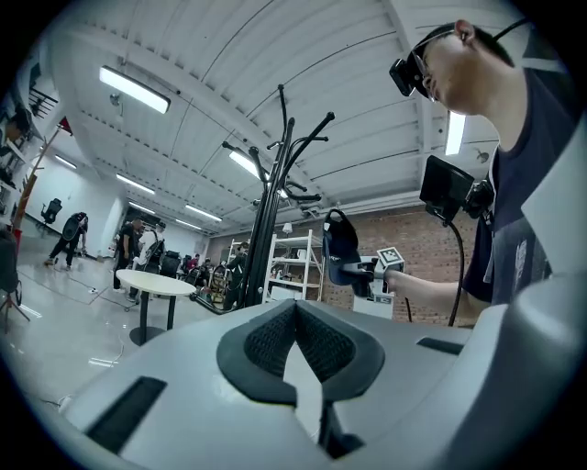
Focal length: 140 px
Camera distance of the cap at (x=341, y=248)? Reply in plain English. The z-distance from the camera to the cap at (x=341, y=248) is 1.6 feet.
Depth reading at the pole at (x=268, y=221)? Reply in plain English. The camera is separated from the pole at (x=268, y=221) by 1.1 feet.
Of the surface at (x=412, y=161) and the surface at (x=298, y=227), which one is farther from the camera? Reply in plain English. Of the surface at (x=298, y=227) and the surface at (x=412, y=161), the one sitting further away is the surface at (x=298, y=227).
